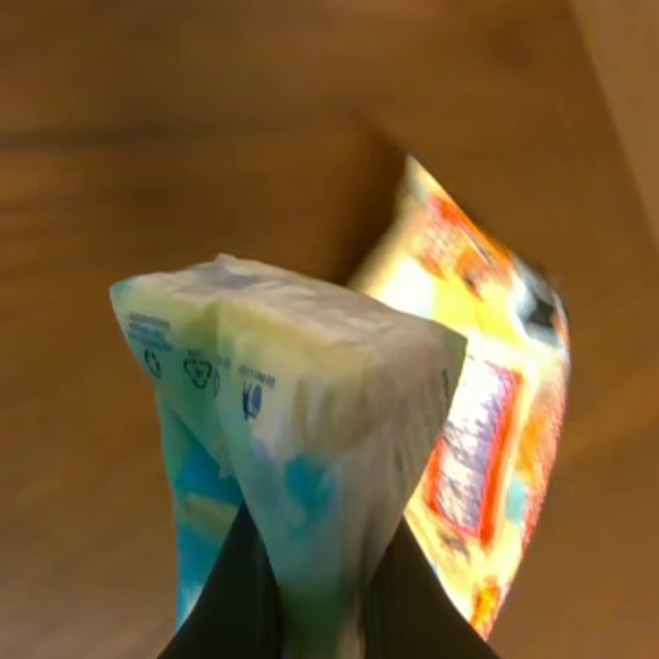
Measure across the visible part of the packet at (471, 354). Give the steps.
True size ≈ 17.5 cm
Opposite edges: (429, 174), (519, 559)
Apparent size = sqrt((519 - 429)^2 + (559 - 174)^2) = 395 px
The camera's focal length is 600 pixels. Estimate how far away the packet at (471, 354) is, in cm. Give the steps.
Distance = focal length * true size / apparent size = 600 * 17.5 / 395 = 26.6 cm
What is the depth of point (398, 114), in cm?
31.1
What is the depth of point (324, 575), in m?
0.069
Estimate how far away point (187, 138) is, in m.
0.269
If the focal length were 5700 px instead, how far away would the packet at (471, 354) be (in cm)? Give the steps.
Distance = focal length * true size / apparent size = 5700 * 17.5 / 395 = 252.5 cm
